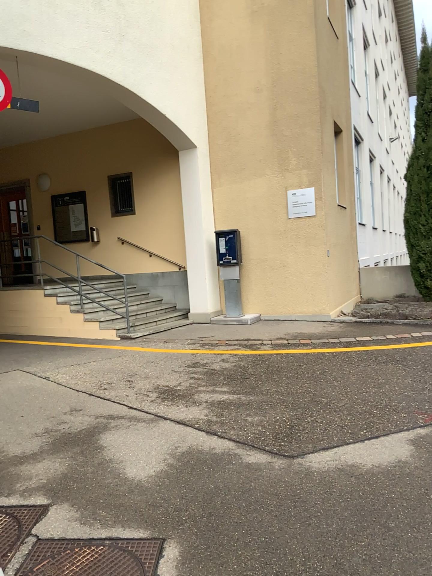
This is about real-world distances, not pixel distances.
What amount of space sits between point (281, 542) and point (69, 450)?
1.88 metres

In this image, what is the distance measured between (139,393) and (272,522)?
2488 mm

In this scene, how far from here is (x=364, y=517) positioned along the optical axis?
2.60 meters

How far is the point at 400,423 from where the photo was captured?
3.84 metres

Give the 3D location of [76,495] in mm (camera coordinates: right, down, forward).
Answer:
(-864, 1331, 2984)

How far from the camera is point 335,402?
4.33 meters

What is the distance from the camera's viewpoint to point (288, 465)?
10.7ft

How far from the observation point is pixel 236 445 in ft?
11.8

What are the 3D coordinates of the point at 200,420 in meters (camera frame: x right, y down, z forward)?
(-0.13, 1.19, 4.10)

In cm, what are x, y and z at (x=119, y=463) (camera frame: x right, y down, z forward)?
(-68, 128, 338)

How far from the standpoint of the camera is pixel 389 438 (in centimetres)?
360

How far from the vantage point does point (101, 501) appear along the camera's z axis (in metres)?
2.89

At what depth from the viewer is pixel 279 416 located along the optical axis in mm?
4117

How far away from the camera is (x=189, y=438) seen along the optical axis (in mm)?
3754
